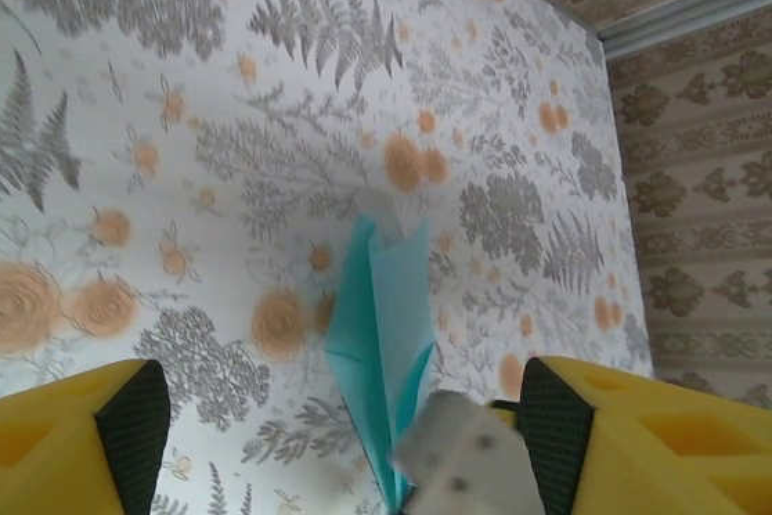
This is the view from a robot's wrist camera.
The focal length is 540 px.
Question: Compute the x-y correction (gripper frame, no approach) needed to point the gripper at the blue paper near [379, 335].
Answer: Right by 2.9 cm and down by 18.0 cm.

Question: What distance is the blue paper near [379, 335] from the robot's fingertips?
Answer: Roughly 28.3 cm.

